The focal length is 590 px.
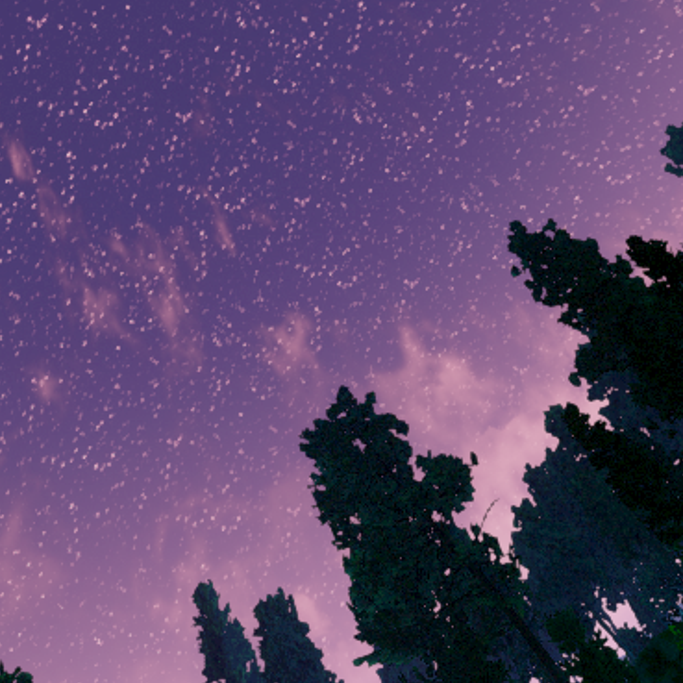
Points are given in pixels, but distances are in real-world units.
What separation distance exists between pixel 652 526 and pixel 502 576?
2878cm

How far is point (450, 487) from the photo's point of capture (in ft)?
258

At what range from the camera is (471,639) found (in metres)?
72.4

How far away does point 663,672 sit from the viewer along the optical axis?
42907 mm

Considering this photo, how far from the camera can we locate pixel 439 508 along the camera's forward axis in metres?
81.5

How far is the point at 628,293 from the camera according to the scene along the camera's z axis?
59658 millimetres

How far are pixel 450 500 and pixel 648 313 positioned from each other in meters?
34.7

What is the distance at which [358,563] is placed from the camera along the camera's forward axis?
7682 centimetres

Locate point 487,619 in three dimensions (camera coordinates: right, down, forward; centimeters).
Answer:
(1948, 3561, 8143)

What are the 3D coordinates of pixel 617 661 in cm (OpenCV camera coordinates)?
(2765, 3128, 6171)

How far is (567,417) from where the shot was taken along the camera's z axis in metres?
51.4

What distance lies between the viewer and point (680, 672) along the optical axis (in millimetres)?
41245

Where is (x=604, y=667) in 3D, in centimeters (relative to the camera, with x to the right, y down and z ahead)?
(2498, 3015, 5859)

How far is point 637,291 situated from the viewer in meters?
59.9
